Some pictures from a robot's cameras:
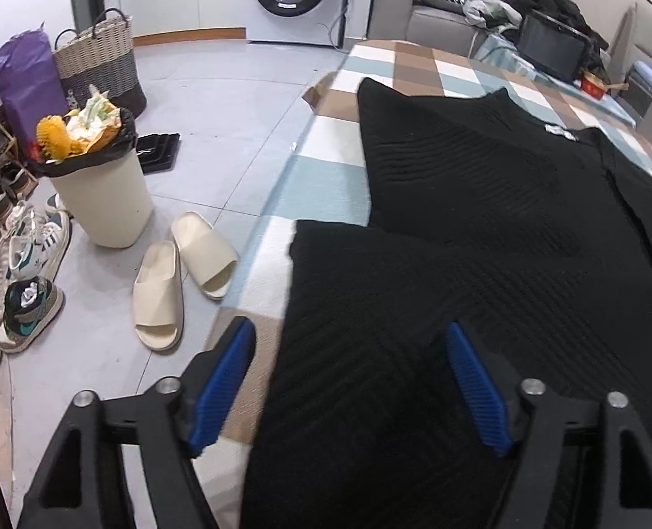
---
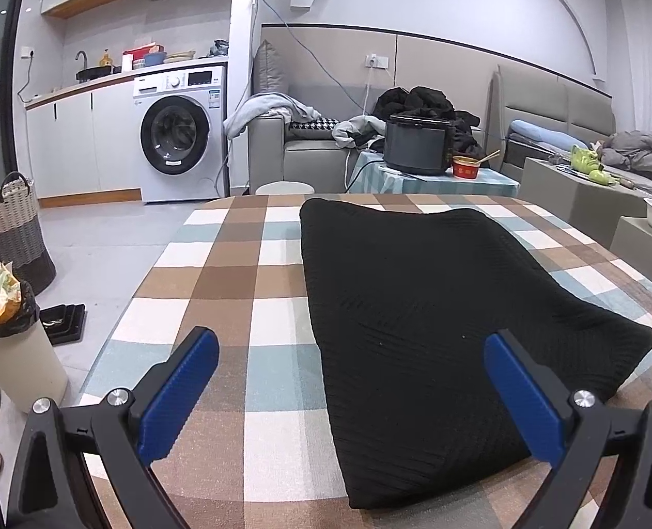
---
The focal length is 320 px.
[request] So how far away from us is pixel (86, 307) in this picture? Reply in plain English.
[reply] Roughly 1165 millimeters from the viewpoint.
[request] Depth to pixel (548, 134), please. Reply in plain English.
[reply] 2562 millimeters or so.
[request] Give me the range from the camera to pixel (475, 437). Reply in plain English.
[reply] Around 158 millimeters.
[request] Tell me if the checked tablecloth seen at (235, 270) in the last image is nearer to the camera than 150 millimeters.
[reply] Nope.
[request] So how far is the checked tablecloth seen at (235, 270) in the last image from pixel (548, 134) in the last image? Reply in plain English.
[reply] Roughly 3548 millimeters.
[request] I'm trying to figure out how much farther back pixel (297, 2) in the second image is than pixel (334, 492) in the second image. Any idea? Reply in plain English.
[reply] That's about 2013 millimeters.
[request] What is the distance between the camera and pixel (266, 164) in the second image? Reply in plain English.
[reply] It's 1907 millimeters away.
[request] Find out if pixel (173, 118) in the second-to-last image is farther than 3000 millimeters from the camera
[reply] Nope.
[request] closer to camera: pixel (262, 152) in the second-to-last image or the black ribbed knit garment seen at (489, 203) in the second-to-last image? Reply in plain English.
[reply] It looks like the black ribbed knit garment seen at (489, 203) in the second-to-last image is nearer.
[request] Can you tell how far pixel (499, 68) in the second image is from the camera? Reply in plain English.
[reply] Estimated at 2536 millimeters.
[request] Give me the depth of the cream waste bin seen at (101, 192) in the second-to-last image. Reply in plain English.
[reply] It's 683 millimeters away.
